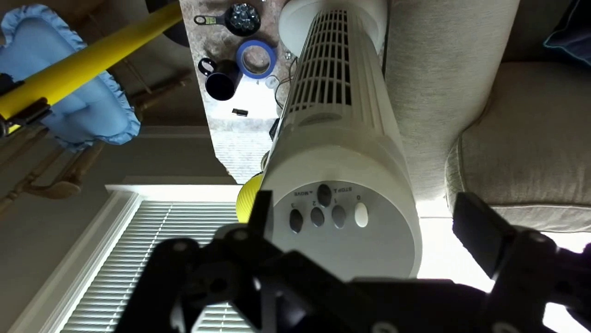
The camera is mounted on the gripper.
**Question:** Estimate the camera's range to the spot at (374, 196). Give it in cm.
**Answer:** 26.5cm.

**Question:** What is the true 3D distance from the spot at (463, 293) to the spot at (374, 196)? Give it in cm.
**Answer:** 17.5cm.

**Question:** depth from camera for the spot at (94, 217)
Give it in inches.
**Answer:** 48.2in.

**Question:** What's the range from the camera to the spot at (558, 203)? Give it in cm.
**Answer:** 80.2cm.

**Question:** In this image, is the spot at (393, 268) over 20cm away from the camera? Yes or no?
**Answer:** Yes.

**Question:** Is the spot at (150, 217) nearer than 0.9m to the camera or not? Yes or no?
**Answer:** No.

